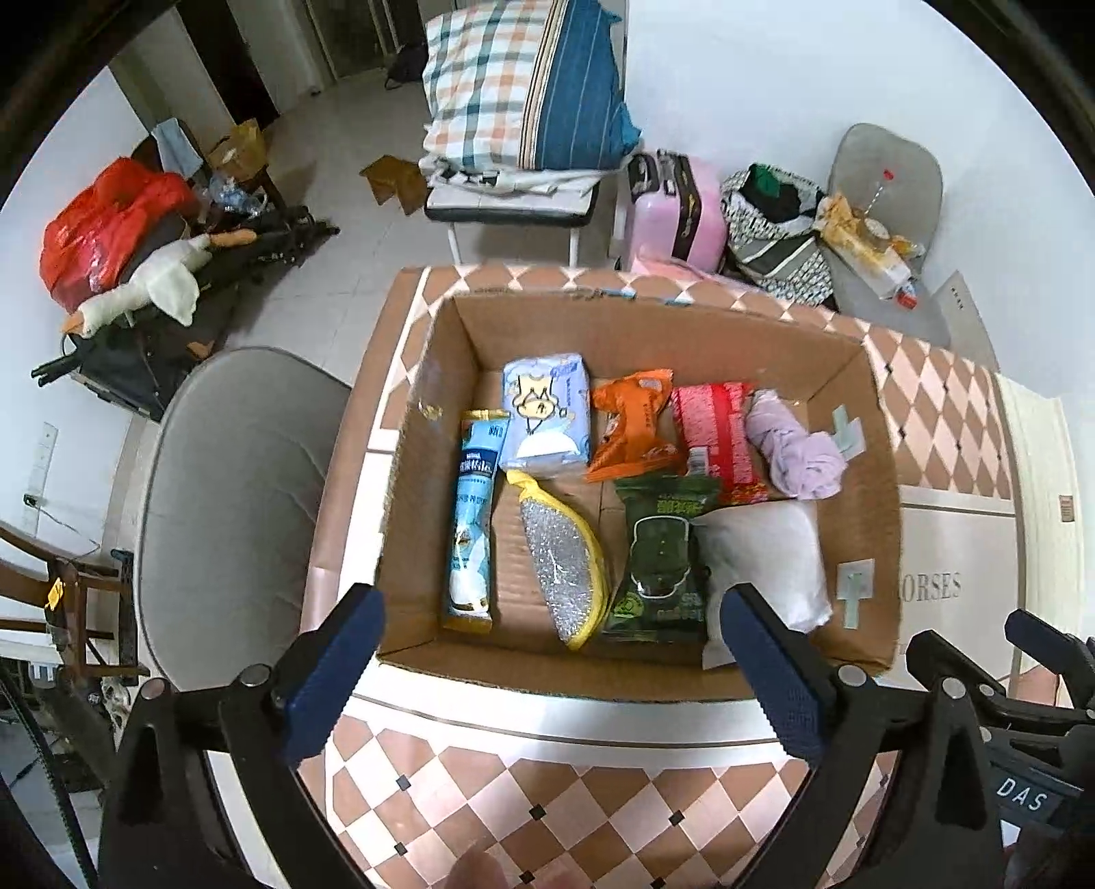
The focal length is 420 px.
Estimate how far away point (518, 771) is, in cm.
26.3
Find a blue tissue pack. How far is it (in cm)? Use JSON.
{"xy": [547, 418], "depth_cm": 31.1}
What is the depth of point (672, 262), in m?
0.85
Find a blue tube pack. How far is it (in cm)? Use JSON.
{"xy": [472, 520], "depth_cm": 29.3}
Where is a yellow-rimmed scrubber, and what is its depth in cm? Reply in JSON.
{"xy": [561, 568], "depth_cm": 27.4}
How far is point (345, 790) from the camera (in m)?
0.26
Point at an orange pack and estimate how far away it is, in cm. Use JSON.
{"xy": [629, 425], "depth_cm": 29.0}
